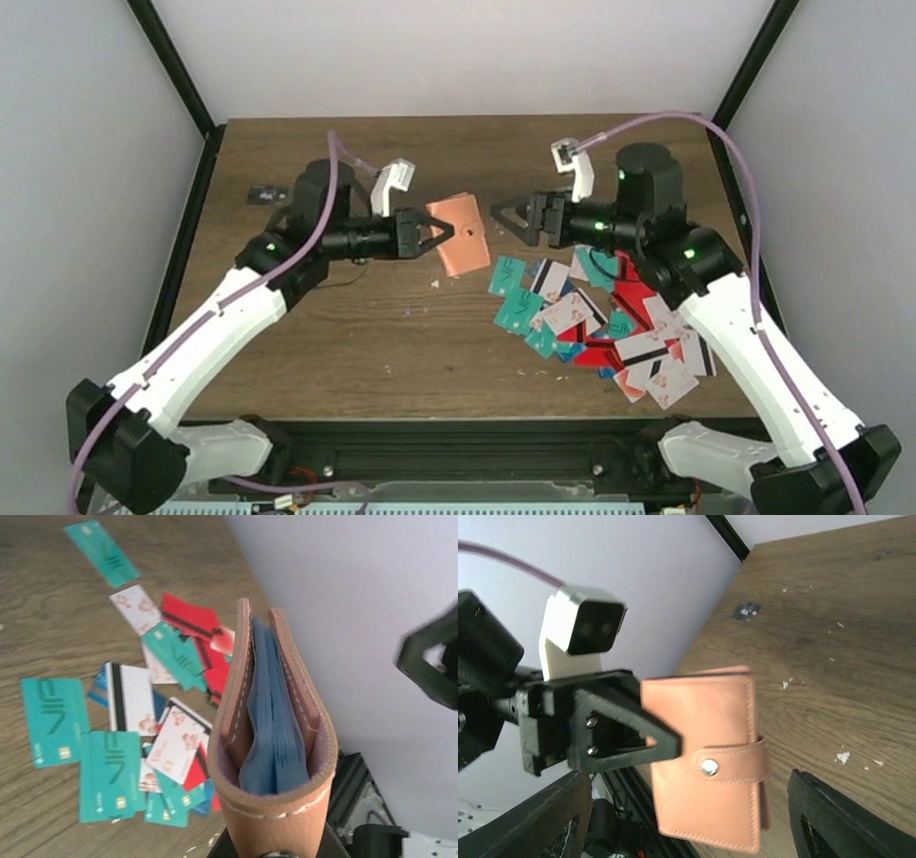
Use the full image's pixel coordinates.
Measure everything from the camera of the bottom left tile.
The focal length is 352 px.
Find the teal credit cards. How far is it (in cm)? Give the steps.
Pixel: (55, 721)
Edges: (51, 677), (64, 763)
Size in the image = sqrt((64 - 51)^2 + (763 - 677)^2) = 87 px
Actual size: about 8.7 cm
Depth = focal length * actual size / size in the image = 352 * 8.7 / 87 = 35.2 cm
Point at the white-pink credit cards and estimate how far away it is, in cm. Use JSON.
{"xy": [176, 743], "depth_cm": 42.5}
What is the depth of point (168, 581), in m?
0.517
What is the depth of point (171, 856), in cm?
37.5
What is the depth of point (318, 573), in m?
0.708
